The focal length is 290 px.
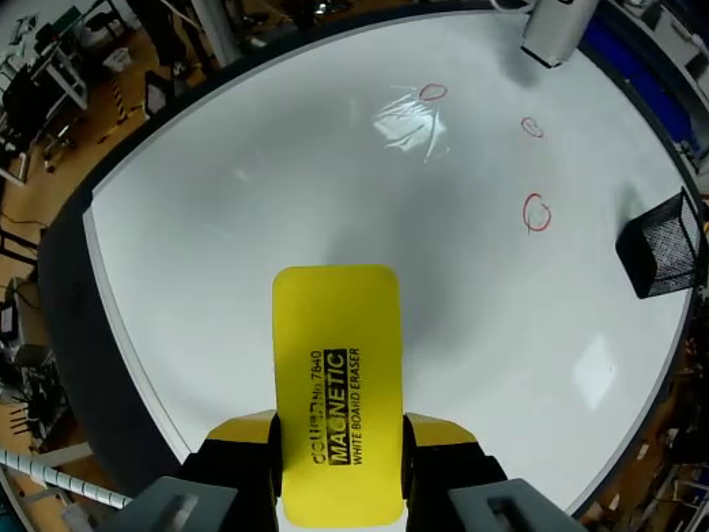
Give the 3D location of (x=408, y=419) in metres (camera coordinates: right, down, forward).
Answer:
(0.020, 0.055, 0.091)

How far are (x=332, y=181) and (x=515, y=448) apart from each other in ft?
0.839

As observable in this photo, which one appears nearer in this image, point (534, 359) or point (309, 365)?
point (309, 365)

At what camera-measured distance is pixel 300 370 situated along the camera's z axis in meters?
0.093

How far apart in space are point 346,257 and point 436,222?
0.073 m

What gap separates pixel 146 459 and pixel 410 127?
379 millimetres

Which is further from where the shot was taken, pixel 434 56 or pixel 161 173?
pixel 434 56

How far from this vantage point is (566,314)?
0.629 ft

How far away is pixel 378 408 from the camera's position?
91mm

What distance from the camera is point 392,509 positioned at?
0.254ft

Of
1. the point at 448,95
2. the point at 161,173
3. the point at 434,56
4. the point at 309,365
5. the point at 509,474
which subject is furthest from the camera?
the point at 434,56

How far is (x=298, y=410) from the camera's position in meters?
0.089

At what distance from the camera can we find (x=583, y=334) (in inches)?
7.37

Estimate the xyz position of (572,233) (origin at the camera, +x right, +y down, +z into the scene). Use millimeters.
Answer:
(204, -36, 211)

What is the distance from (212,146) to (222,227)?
9.2 centimetres

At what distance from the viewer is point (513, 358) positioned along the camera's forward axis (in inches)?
7.22

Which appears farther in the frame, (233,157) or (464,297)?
(233,157)

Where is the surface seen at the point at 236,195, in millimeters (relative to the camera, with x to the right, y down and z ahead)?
(-95, -59, 216)

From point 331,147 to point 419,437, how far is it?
8.59 inches

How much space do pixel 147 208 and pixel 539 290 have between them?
350 millimetres

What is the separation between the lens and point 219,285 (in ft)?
0.644

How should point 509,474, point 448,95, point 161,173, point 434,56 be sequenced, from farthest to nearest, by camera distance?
point 434,56 → point 448,95 → point 161,173 → point 509,474

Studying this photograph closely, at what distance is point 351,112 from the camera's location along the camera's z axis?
0.239 meters
